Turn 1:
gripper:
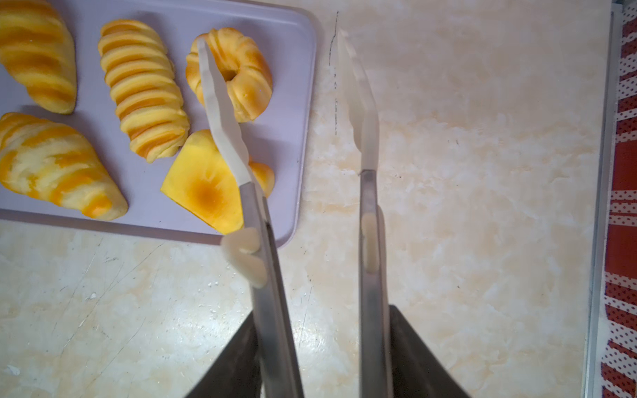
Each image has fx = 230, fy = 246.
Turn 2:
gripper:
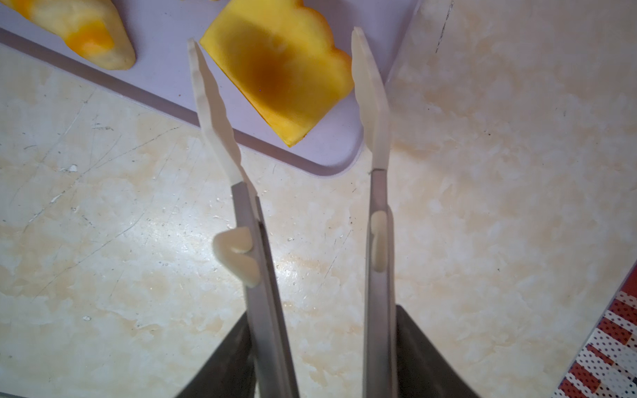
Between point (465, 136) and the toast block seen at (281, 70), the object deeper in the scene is point (465, 136).
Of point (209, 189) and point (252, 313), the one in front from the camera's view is point (252, 313).
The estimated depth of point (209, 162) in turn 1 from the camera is 24.1cm.
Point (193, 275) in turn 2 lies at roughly 24.3cm from the camera.
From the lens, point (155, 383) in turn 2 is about 26.7cm away.
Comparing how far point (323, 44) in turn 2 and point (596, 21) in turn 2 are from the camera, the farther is point (596, 21) in turn 2.
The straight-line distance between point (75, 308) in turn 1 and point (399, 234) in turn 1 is 40.0cm.
